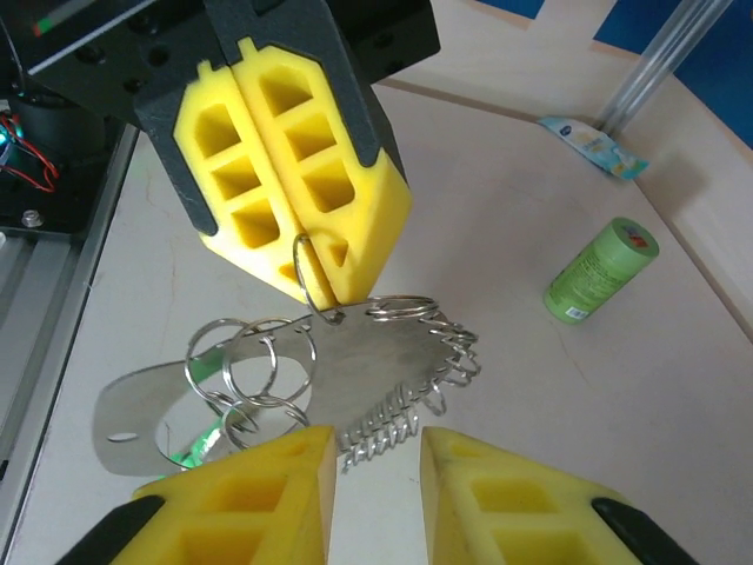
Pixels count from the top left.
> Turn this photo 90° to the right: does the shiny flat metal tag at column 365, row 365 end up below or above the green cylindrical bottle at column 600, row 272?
above
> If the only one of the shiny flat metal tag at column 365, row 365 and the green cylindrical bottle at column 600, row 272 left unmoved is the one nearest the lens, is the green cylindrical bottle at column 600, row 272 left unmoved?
no
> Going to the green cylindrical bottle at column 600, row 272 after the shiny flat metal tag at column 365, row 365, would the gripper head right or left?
right
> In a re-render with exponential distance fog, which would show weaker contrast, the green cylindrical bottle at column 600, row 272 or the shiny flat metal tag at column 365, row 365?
the green cylindrical bottle
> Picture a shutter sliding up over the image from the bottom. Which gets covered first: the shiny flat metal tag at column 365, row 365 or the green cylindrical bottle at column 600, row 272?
the shiny flat metal tag
